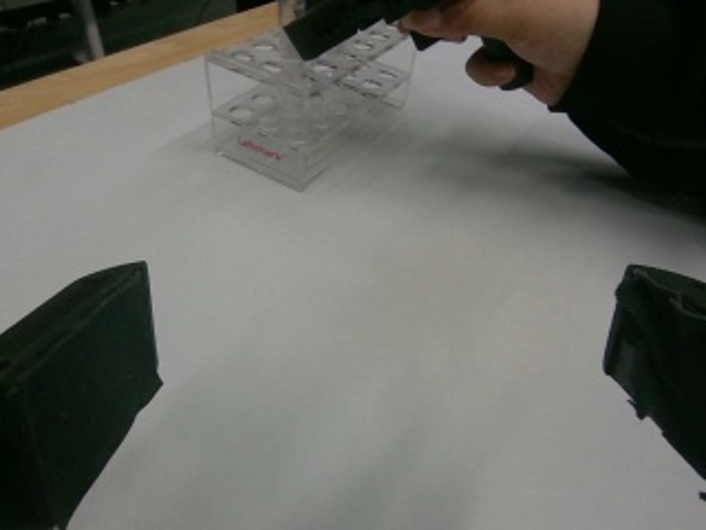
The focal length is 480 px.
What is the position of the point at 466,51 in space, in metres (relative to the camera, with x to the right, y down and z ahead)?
(0.124, -0.233, 0.527)

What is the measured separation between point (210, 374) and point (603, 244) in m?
0.259

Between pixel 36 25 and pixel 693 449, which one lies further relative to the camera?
pixel 36 25

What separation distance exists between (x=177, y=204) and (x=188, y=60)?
216mm

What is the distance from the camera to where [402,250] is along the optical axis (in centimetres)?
29.7

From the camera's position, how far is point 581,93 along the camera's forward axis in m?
0.308

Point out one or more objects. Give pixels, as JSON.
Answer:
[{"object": "clear rack", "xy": [309, 109]}]

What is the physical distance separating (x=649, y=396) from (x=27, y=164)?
370mm

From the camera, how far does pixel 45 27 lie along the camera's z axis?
1.835 metres

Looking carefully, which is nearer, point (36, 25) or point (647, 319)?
point (647, 319)

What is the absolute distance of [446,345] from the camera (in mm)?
251

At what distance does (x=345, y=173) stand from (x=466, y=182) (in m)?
0.090

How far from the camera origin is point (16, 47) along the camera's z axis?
1.713m

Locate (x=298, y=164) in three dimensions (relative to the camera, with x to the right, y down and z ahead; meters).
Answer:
(-0.036, -0.066, 0.315)

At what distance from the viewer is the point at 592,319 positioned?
0.898 feet

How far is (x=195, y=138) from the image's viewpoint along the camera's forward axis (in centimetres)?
36.1

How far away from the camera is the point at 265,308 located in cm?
25.5

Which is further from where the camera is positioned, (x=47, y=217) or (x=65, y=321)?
(x=47, y=217)
